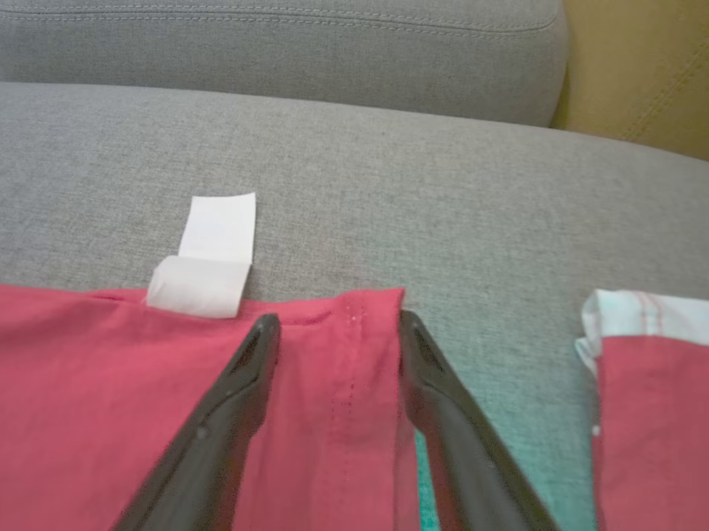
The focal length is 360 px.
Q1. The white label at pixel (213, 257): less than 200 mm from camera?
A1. Yes.

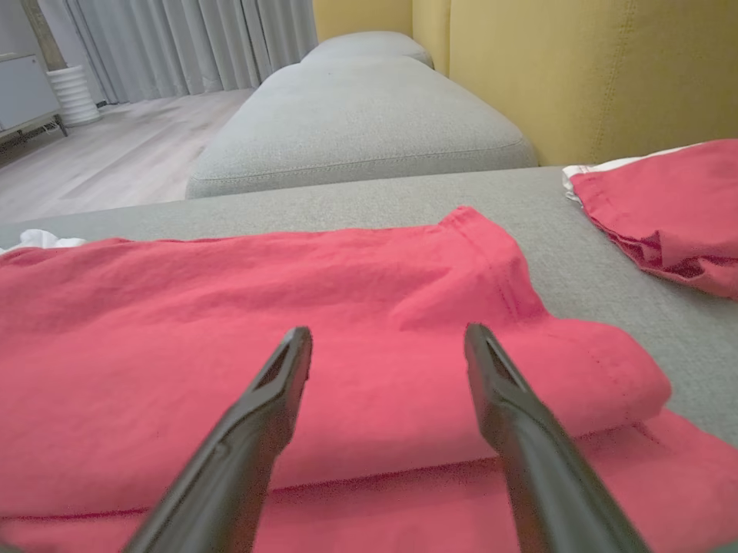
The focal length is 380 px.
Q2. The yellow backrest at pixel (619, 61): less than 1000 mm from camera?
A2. Yes.

